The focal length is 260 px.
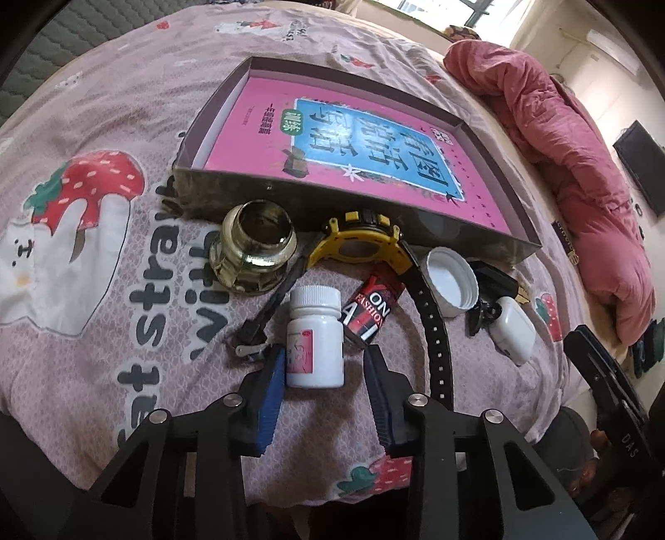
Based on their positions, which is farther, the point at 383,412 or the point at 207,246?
the point at 207,246

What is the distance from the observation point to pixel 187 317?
10.9 cm

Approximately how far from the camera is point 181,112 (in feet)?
0.542

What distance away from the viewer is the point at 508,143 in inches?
20.25

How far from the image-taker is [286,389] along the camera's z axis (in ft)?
0.387

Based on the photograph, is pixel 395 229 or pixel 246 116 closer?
pixel 395 229

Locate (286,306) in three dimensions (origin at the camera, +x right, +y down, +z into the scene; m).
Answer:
(-0.022, 0.012, 0.134)

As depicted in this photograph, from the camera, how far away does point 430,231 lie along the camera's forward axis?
0.161 meters

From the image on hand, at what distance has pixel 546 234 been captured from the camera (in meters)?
0.301

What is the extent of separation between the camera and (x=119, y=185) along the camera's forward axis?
0.114 meters

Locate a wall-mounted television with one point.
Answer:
(640, 165)

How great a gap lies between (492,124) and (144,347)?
34.44 inches

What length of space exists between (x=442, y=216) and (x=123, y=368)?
195 mm

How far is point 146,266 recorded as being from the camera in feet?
0.354

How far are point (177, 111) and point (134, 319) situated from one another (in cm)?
19.2

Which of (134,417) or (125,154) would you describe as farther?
(125,154)

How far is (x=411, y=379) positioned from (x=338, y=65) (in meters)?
0.439

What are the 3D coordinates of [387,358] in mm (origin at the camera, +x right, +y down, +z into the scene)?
(34, 42, 139)
